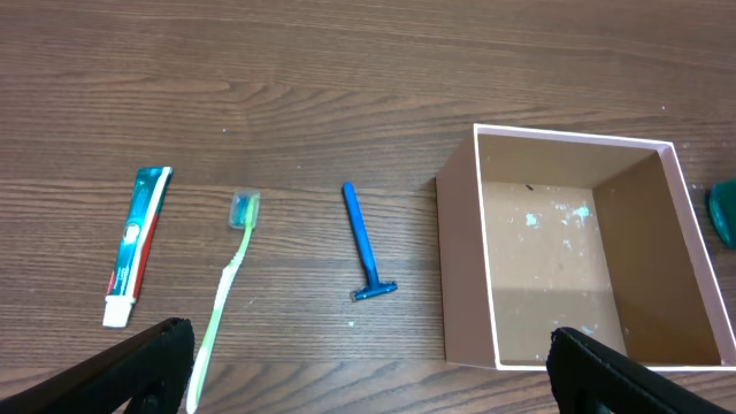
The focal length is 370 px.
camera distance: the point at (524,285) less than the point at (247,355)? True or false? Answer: false
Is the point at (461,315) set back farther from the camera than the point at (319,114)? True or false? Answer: false
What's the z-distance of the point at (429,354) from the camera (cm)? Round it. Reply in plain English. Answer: It's roughly 33 centimeters from the lens.
